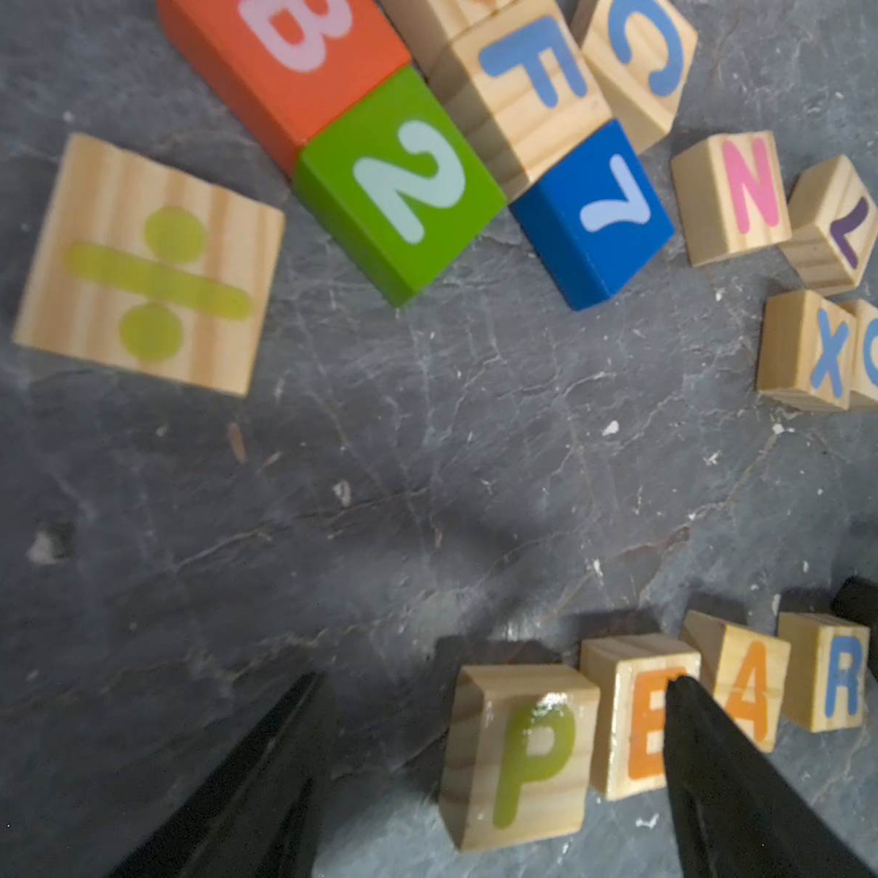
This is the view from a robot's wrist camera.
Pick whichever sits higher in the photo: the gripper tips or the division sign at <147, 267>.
The division sign at <147, 267>.

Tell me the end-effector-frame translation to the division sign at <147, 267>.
5.3 centimetres to the left, 7.5 centimetres up and 1.4 centimetres forward.

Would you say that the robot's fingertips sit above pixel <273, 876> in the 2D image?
Yep.

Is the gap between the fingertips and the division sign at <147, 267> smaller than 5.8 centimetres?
Nope.

